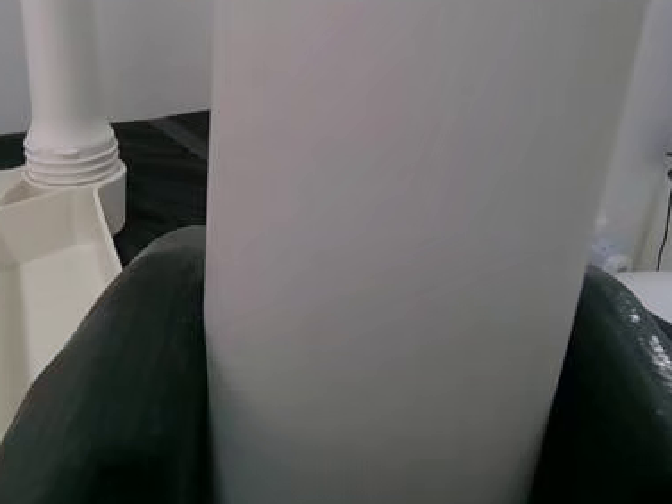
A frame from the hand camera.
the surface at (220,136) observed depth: 6.0cm
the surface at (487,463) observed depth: 6.6cm
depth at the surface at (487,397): 6.3cm
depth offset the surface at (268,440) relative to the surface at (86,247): -30.1cm
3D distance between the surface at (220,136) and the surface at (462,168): 2.0cm
